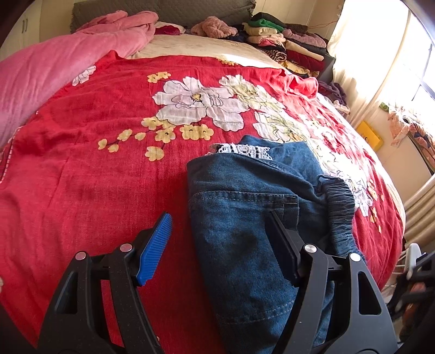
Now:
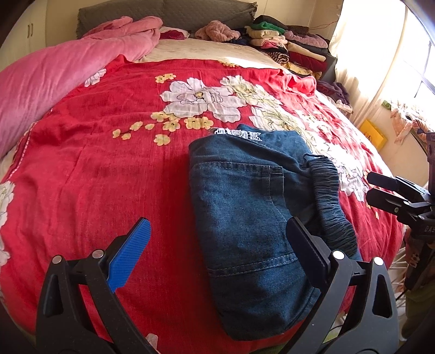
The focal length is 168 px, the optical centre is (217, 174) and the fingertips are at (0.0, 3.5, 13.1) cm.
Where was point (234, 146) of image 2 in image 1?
[242, 169]
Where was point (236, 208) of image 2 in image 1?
[247, 250]
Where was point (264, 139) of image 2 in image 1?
[272, 155]
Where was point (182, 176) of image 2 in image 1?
[180, 203]
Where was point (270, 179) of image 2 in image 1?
[283, 211]
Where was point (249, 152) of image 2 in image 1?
[259, 175]
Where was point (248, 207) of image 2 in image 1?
[261, 247]
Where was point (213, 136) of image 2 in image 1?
[218, 155]
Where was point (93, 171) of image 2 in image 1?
[77, 192]
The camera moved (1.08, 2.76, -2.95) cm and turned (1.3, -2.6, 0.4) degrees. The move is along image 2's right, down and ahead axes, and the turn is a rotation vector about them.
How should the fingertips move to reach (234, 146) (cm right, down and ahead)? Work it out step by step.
Same point in image 1: (242, 169)
Lens distortion: small
With the camera's turn undone = (242, 169) rotated by (-1.3, 2.6, -0.4) degrees = (250, 173)
Disparity in y = 173 - 146 = 27 px
Pixels from centre = 173 - 174 = -1 px
Depth = (focal length * move down - pixels from centre * move ahead) / disparity = (168 * 2.76 - (-1) * (-2.95)) / 27 = (463.68 - 2.95) / 27 = 460.73 / 27 = 17.1 cm
Right of the camera = (x - centre x) * depth / focal length = (234 - 217) * 17.1 / 168 = 1.7 cm
Down from the camera = (y - centre y) * depth / focal length = (146 - 174) * 17.1 / 168 = -2.9 cm
From the fingertips = (right, down, depth) - fingertips = (1.7, -2.9, 17.1) - (0.0, 3.5, 13.1) = (1.7, -6.4, 4.0) cm
Would the fingertips close on that exact spot? no
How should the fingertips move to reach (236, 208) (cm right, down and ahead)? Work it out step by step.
Same point in image 1: (247, 250)
Lens distortion: too large to triangulate
Estimated depth ~ 13.7 cm
Right of the camera = (x - centre x) * depth / focal length = (236 - 217) * 13.7 / 168 = 1.5 cm
Down from the camera = (y - centre y) * depth / focal length = (208 - 174) * 13.7 / 168 = 2.8 cm
From the fingertips = (right, down, depth) - fingertips = (1.5, 2.8, 13.7) - (0.0, 3.5, 13.1) = (1.5, -0.7, 0.6) cm
Would the fingertips close on that exact spot? maybe
